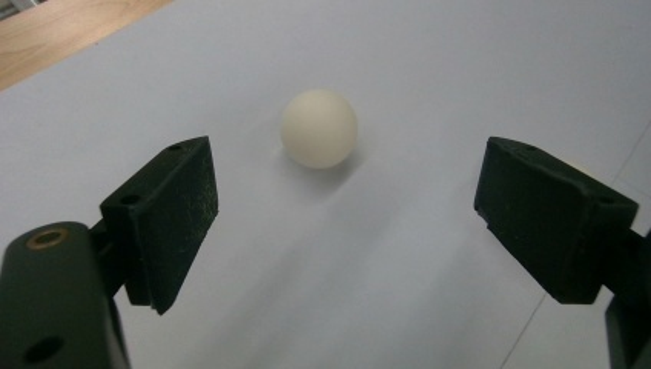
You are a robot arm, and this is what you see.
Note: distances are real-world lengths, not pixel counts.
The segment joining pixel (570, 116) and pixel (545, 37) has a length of 7.3 cm.
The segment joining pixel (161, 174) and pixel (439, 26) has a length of 23.3 cm.
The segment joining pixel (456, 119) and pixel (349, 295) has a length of 12.5 cm.
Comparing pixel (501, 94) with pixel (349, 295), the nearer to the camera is pixel (349, 295).
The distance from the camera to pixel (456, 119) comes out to 20.3 cm.
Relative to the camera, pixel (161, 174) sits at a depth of 7.9 cm.
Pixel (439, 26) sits 24.2 cm from the camera.
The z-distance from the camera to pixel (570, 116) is 20.8 cm.
